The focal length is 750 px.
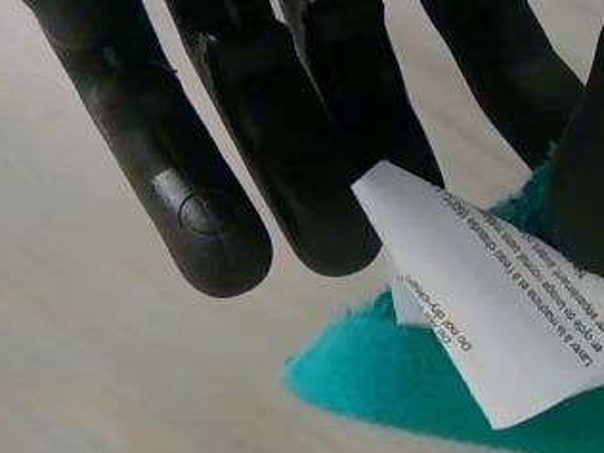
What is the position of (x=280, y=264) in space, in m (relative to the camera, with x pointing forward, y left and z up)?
(0.516, 0.013, -0.026)

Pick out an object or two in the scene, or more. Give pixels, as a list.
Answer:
- white care label [507, 306]

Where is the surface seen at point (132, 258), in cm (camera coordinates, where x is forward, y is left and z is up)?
(53.6, 11.3, -2.3)

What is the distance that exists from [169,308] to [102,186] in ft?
0.336

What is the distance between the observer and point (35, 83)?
58.8 cm

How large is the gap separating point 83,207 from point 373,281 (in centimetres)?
21.0

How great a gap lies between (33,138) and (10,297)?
0.115 meters

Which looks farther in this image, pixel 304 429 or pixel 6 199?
pixel 6 199

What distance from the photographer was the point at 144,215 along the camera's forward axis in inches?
21.40

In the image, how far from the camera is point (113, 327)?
525 millimetres

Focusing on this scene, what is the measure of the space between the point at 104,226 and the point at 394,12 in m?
0.257

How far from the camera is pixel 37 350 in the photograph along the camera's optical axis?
52.9 cm

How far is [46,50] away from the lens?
1.952 ft

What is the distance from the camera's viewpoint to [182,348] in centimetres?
51.2

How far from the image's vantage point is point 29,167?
56.9cm

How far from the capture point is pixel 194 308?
51.8 cm
